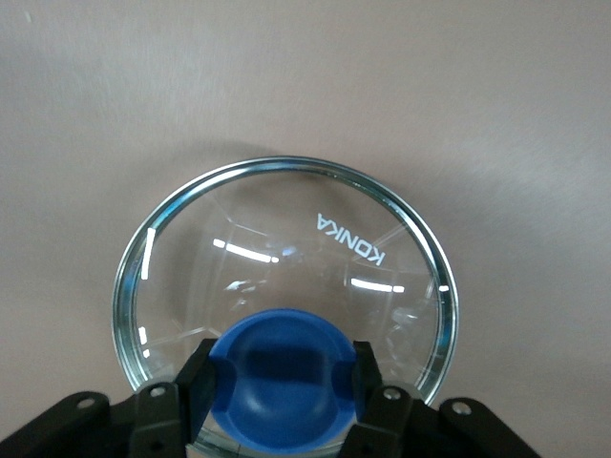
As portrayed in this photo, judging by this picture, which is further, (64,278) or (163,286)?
(64,278)

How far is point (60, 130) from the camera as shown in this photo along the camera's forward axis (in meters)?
0.209

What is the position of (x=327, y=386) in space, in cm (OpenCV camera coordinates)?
(0.7, 5.6, 13.5)

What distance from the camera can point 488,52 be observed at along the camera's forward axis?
20.9 cm

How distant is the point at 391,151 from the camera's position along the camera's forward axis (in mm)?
221

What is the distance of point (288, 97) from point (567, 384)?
279mm

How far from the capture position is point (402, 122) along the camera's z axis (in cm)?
21.7

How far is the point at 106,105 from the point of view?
207 millimetres

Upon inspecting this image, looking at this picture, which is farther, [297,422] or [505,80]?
[505,80]

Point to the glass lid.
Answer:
[286,259]

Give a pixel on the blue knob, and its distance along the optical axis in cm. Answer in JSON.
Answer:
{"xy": [283, 377], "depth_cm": 13.4}

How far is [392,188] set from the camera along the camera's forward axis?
0.226 meters

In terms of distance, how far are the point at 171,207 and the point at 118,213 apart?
7.8cm

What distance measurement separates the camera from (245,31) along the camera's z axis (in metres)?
0.201

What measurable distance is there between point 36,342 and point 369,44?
0.916 feet

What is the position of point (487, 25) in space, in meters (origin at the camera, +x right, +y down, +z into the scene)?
(0.100, -0.117, 0.206)

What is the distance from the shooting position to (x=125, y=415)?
10.9cm

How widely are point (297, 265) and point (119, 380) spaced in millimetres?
155
